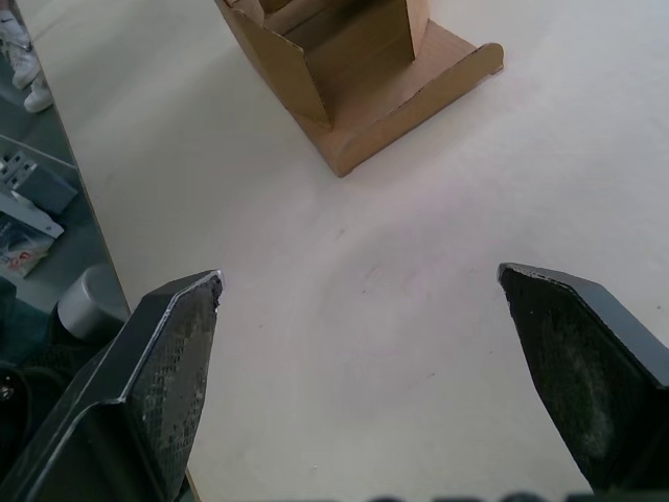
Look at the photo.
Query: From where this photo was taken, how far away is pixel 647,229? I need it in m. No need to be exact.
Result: 0.14
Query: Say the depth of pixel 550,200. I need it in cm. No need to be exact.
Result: 16
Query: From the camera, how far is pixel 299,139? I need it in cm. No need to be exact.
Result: 21
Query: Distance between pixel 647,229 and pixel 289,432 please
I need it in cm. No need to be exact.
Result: 15
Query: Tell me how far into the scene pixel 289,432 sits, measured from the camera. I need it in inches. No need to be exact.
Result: 6
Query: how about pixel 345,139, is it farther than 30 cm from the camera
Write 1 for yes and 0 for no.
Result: 0
